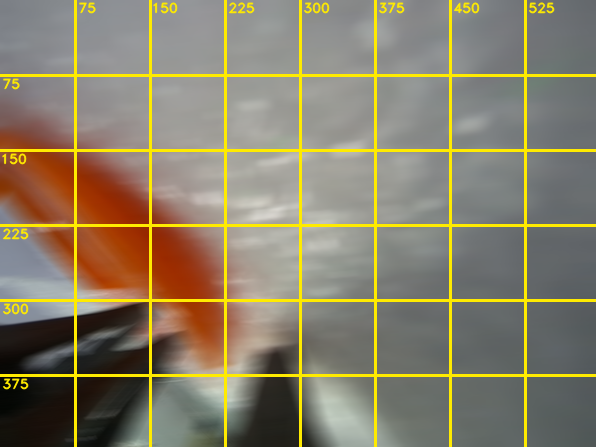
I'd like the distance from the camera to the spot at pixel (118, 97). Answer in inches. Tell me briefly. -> Approximately 2.3 inches.
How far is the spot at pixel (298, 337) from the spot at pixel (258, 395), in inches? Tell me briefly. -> Roughly 1.2 inches.
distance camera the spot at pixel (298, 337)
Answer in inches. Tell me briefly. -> 3.9 inches, roughly.
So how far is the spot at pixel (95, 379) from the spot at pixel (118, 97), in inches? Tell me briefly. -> About 4.7 inches, straight-line.
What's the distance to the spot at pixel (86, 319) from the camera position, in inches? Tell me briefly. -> Approximately 5.2 inches.
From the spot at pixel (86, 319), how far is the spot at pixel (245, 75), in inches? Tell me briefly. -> About 6.3 inches, straight-line.
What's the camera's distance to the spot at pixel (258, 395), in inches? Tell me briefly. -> Approximately 2.8 inches.
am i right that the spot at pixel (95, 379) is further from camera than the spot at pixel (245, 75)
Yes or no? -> yes
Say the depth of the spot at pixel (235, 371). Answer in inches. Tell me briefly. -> The camera is 5.8 inches from the spot at pixel (235, 371).
